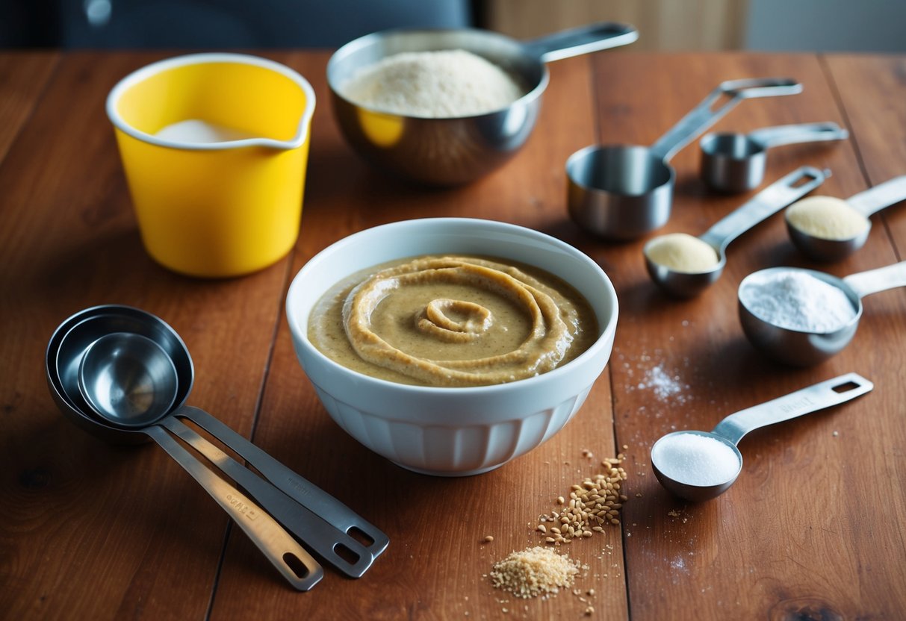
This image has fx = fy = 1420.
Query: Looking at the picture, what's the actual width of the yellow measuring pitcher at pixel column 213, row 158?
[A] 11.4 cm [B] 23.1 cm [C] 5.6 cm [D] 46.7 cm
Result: A
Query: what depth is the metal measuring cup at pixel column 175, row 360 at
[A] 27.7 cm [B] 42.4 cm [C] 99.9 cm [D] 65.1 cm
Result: D
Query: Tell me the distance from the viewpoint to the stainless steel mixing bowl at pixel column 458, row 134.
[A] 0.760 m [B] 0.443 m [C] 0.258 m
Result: A
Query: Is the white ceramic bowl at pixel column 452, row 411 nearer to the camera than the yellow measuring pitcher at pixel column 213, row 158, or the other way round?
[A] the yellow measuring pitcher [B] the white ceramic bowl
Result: B
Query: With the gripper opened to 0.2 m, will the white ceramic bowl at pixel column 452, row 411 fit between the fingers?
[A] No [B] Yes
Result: B
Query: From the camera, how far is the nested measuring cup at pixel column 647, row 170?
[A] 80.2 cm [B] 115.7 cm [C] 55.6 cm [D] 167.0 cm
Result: A
